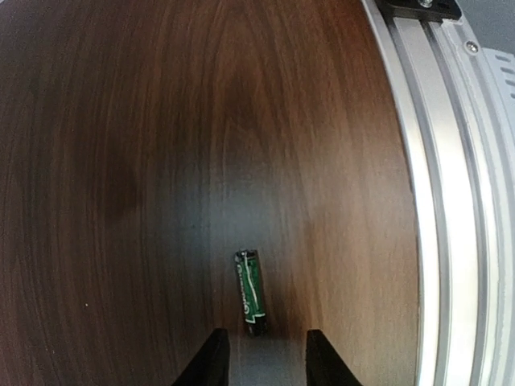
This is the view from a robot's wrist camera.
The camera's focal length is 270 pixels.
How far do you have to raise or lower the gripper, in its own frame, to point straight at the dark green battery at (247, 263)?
About 0.5 cm up.
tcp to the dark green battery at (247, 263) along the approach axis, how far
Looks like 4.3 cm.
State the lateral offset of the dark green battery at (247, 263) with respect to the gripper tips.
My estimate is 1.0 cm to the left.
